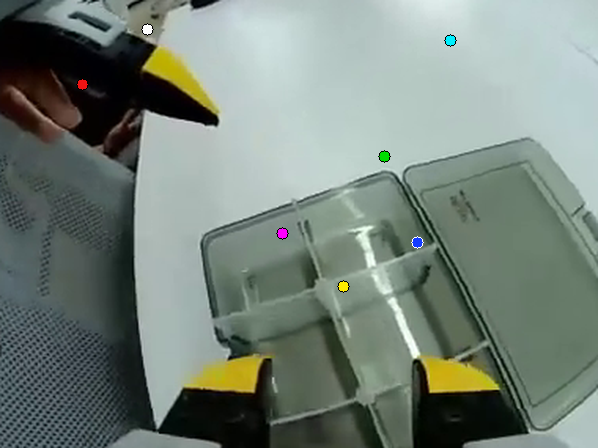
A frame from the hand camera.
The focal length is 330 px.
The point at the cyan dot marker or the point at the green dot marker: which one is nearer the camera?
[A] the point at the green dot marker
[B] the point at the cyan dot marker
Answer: A
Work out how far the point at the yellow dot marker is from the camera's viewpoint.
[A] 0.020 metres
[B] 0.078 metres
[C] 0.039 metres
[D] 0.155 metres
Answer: D
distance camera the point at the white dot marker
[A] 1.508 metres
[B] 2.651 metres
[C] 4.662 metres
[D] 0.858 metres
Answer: B
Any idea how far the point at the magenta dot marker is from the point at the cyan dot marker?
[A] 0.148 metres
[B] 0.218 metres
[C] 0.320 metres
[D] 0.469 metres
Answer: C
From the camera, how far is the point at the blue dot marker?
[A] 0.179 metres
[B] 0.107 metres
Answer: A
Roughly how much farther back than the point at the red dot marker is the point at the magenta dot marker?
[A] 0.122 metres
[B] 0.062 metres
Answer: B
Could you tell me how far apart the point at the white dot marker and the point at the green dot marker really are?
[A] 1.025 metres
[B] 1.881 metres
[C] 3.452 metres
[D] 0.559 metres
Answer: C
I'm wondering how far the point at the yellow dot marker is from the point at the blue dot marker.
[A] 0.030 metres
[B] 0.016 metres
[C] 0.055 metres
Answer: C
